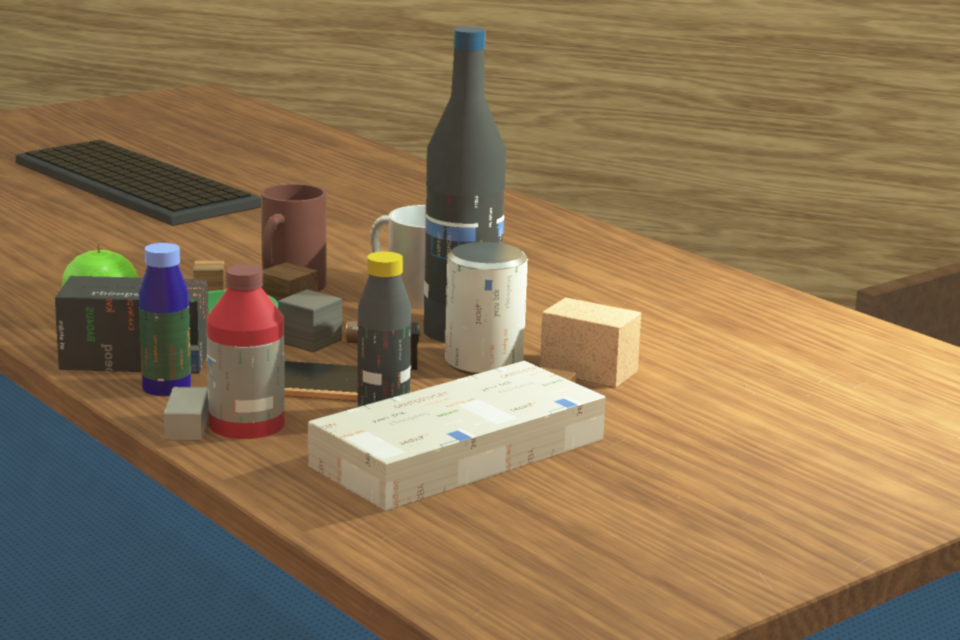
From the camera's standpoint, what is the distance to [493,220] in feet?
5.630

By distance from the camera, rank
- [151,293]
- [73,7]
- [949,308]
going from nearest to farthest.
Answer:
[151,293] → [949,308] → [73,7]

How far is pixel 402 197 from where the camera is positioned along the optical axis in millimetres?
2235

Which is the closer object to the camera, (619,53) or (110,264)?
(110,264)

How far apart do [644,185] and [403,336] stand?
9.075 feet

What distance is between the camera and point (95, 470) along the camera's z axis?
12.036ft

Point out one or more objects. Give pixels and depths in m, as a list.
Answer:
- bottle (461, 176): 1.689 m

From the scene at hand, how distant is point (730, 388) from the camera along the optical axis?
1656 mm

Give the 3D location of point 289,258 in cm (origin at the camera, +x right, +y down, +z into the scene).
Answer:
(-19.7, -6.4, 185.8)

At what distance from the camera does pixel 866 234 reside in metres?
4.100

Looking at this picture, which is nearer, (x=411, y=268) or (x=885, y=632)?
(x=411, y=268)

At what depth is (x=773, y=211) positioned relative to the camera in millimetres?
4156

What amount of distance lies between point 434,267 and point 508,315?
11.7 cm

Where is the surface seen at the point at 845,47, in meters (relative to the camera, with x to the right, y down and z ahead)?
(0.812, -0.605, 3.985)

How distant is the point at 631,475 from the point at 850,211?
9.025 feet

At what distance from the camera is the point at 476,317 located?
5.401 ft

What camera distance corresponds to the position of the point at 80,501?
353.0 centimetres

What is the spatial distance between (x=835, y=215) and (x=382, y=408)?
2.795m
